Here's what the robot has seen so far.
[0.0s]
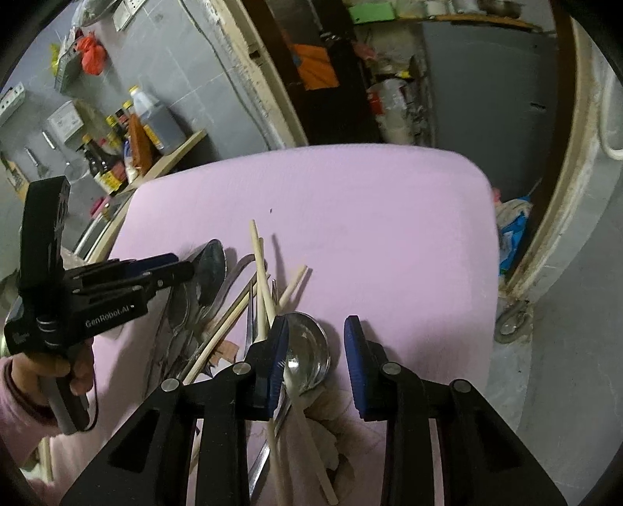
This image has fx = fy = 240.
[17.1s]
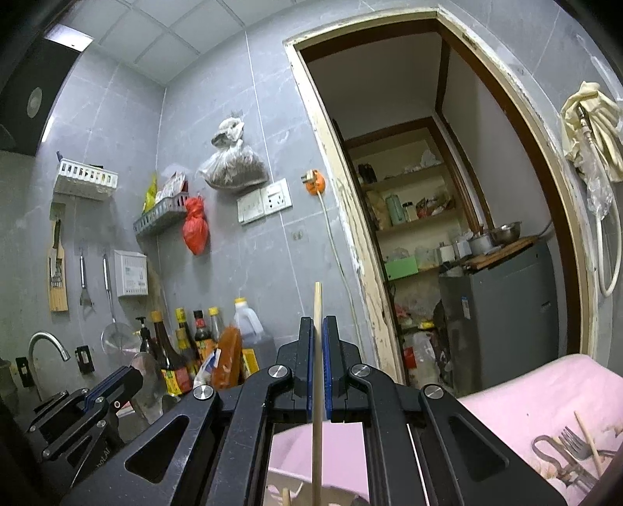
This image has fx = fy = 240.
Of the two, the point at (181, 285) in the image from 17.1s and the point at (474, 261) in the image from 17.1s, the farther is the point at (474, 261) in the image from 17.1s.
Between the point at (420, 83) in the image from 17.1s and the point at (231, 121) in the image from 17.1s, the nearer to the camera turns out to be the point at (231, 121) in the image from 17.1s.
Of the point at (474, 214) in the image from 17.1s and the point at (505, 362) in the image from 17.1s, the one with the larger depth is the point at (474, 214) in the image from 17.1s.
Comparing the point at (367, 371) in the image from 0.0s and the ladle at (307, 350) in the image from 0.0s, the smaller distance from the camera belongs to the point at (367, 371) in the image from 0.0s.
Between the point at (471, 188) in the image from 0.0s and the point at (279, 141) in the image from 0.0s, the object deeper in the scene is the point at (279, 141) in the image from 0.0s.
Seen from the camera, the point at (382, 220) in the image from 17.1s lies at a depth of 1818 mm.
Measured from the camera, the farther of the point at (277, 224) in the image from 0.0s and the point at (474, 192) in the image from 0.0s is the point at (277, 224) in the image from 0.0s.
